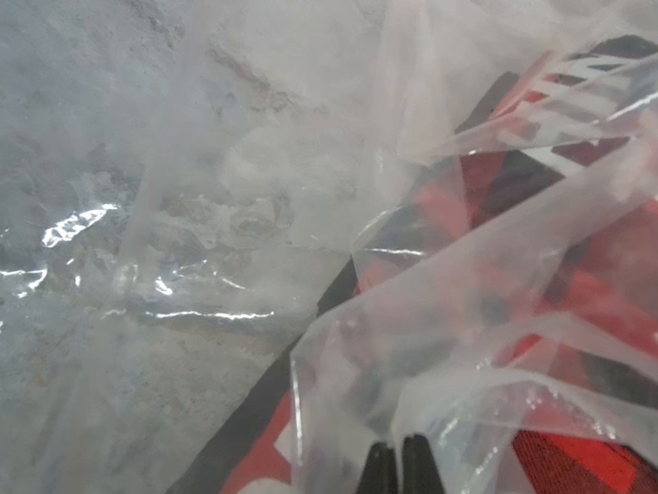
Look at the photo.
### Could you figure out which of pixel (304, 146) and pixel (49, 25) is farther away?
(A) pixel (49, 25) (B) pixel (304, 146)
(A)

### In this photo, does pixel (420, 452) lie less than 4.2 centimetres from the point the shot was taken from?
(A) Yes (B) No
(B)

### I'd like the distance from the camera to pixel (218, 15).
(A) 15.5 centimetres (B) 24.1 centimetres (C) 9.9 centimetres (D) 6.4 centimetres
(B)

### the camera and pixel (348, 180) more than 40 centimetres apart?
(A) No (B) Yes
(A)

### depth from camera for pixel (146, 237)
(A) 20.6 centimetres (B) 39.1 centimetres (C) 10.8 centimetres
(A)

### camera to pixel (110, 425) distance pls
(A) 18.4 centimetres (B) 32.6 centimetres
(A)

